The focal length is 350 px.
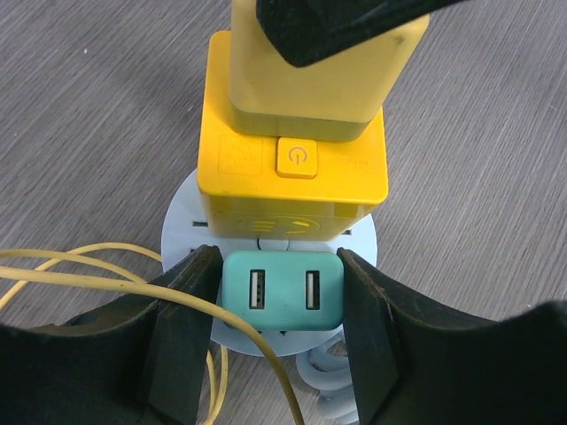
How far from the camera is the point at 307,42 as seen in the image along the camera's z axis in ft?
0.197

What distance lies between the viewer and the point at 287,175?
0.332 ft

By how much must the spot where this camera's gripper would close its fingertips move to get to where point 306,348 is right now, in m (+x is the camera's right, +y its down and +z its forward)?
(0.013, 0.040, 0.001)

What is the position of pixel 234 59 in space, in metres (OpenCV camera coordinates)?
(-0.011, -0.035, 0.078)

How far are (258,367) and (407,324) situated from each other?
129 mm

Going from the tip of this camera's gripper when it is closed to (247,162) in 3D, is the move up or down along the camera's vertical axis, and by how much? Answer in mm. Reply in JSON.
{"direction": "up", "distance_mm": 33}

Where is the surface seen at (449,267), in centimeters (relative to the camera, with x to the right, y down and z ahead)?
(10.0, 3.2, 20.9)

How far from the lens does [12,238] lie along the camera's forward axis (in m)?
0.168

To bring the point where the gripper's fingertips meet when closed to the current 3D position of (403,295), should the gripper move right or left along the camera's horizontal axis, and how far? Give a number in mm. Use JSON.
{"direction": "right", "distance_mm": 35}

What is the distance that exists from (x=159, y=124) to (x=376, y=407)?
0.170 m

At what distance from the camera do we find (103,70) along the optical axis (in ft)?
0.624

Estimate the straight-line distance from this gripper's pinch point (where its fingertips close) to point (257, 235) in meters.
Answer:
0.013

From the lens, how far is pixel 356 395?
115mm

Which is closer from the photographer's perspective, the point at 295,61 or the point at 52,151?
the point at 295,61

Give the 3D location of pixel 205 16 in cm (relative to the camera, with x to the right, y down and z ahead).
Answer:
(-4.8, -11.9, 20.7)

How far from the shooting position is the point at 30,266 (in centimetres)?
16.7

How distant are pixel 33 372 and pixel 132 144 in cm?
16.1

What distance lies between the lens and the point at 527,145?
0.236 meters

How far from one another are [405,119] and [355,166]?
0.136 meters

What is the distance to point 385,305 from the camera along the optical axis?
86mm

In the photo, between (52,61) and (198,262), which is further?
(52,61)

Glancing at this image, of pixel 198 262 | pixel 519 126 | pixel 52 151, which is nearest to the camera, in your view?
pixel 198 262

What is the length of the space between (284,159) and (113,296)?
0.125 metres

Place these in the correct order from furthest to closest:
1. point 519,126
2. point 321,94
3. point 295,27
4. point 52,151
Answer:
point 519,126 > point 52,151 > point 321,94 > point 295,27

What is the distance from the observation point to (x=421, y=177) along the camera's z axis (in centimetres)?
21.6

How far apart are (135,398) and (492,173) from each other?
23.8 centimetres

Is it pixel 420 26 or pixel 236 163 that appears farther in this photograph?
pixel 236 163
